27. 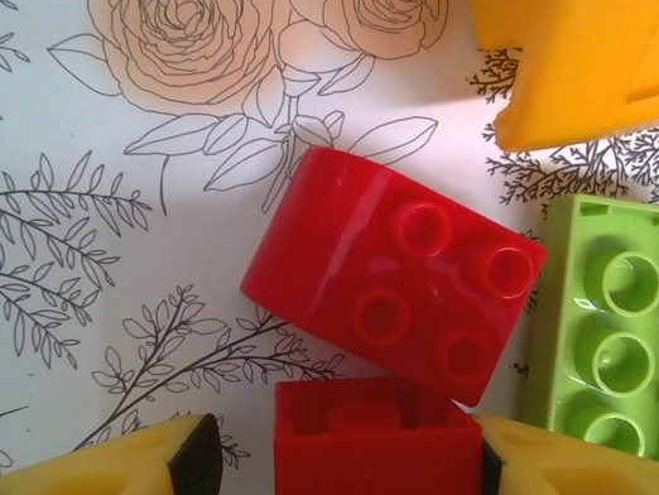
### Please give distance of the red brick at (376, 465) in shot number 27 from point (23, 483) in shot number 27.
5 cm.

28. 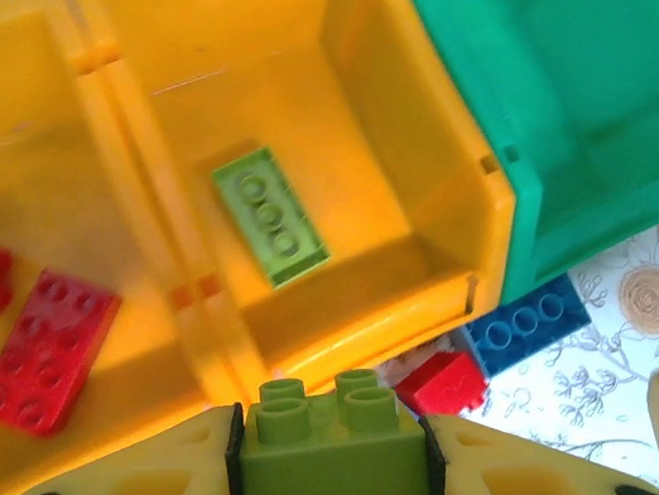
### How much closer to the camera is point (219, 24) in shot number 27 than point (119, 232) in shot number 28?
13 cm.

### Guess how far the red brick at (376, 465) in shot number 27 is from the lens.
7 cm.

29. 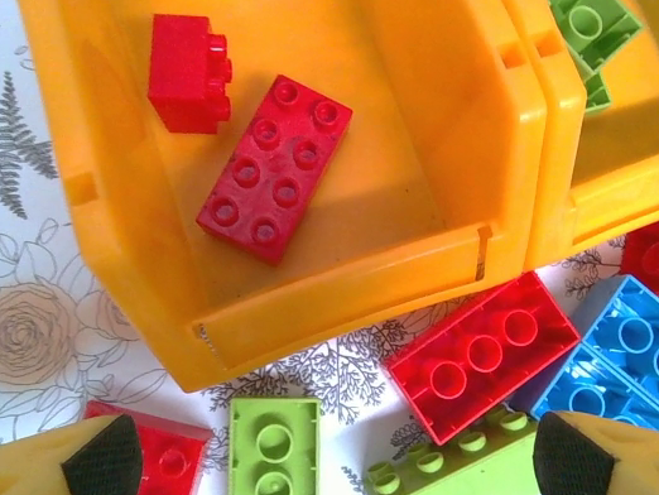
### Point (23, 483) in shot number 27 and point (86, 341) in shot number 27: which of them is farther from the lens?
Point (86, 341) in shot number 27.

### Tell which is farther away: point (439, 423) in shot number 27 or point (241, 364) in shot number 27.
Point (241, 364) in shot number 27.

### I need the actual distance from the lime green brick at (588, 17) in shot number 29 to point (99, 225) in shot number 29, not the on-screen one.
18 cm.

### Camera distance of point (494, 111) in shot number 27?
11 cm.

